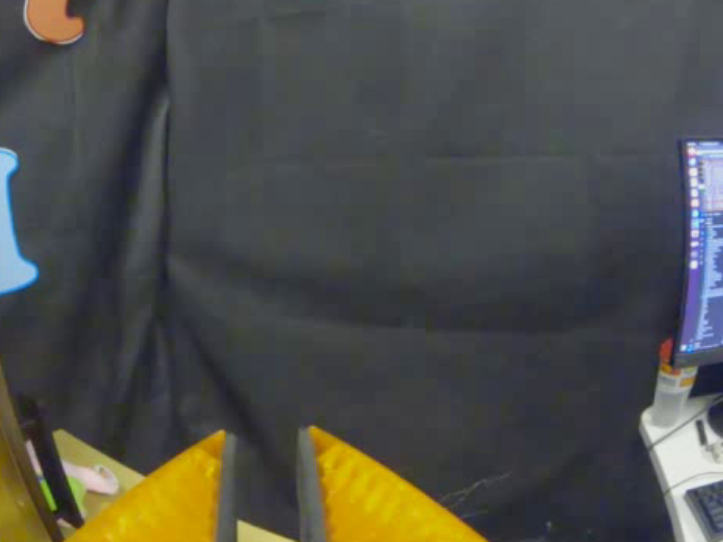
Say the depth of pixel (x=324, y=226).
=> 0.993 metres
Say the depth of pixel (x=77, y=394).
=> 1.006 metres
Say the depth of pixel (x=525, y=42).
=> 0.793 metres
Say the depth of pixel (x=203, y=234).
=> 1.117 metres
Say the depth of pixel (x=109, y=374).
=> 1.083 metres
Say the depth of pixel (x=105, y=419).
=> 1.080 metres
